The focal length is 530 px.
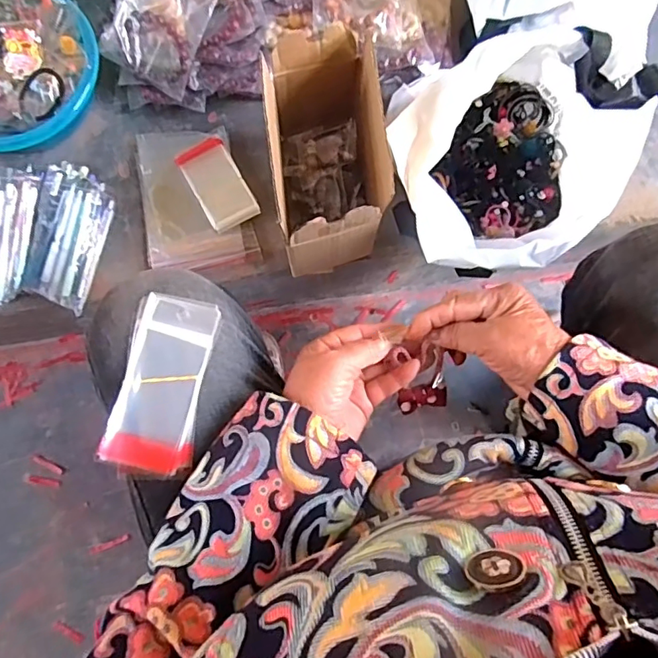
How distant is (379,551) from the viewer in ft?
0.793

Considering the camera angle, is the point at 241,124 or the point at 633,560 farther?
the point at 241,124

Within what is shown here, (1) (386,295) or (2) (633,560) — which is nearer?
(2) (633,560)

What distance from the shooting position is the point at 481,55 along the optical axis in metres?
0.538

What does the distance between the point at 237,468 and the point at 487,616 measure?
186 mm

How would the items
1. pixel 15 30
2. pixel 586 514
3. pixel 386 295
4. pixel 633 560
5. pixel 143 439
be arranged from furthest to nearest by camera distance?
1. pixel 386 295
2. pixel 15 30
3. pixel 143 439
4. pixel 586 514
5. pixel 633 560

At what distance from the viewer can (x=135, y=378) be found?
370 millimetres

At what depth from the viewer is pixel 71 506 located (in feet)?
2.652

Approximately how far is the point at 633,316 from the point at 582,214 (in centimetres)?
20.8

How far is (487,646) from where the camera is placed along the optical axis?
19.3cm

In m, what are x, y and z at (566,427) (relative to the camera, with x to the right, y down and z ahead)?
(0.159, 0.066, 0.353)

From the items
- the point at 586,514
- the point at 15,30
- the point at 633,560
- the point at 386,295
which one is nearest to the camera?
the point at 633,560

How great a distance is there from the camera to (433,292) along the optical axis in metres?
0.877

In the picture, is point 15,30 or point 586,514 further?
point 15,30

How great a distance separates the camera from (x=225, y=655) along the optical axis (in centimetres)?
21.5

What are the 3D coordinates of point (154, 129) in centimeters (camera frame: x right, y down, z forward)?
(-23.8, -27.3, 72.2)

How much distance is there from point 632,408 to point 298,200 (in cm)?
45.6

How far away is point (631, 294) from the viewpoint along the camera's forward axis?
1.394 feet

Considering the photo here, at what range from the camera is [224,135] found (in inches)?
28.08

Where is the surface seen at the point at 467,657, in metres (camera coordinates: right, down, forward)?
(0.050, 0.119, 0.192)

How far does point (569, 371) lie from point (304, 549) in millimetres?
206

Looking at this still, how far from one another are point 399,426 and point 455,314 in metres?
0.476

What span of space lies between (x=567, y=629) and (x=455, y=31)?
0.766 meters
